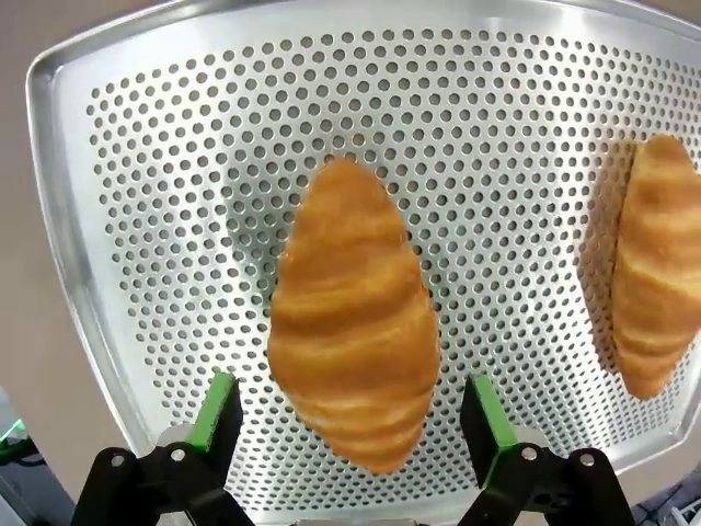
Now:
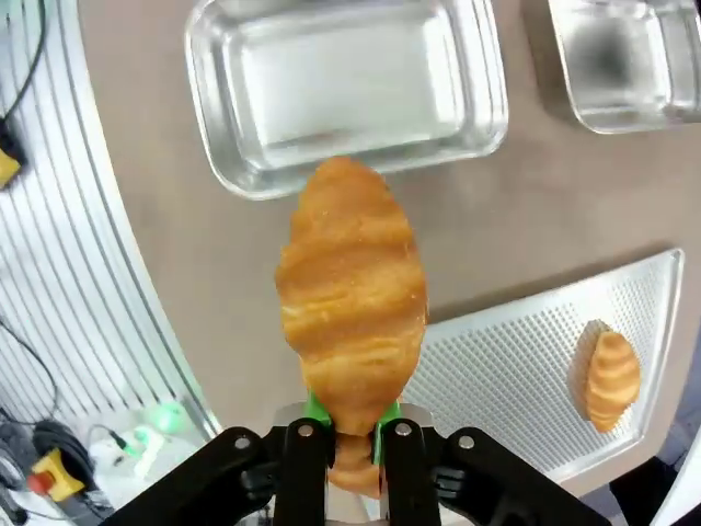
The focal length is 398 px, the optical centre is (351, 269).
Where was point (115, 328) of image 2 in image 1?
out of view
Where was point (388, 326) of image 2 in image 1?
moved
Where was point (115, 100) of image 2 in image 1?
out of view
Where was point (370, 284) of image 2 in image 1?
moved
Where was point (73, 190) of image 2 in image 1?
out of view
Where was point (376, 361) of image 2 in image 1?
moved
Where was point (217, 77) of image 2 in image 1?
out of view
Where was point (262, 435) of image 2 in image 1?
out of view
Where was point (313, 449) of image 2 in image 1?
on the gripper
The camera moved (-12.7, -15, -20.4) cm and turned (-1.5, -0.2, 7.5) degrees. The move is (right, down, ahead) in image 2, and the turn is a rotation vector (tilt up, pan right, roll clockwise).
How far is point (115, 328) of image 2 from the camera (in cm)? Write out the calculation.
Match in image 1: out of view, so can't triangulate
Depth by eye ≈ 45.8 cm
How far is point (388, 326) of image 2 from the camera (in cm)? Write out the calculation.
Match in image 1: it moved, so can't triangulate
Depth by eye ≈ 10.8 cm
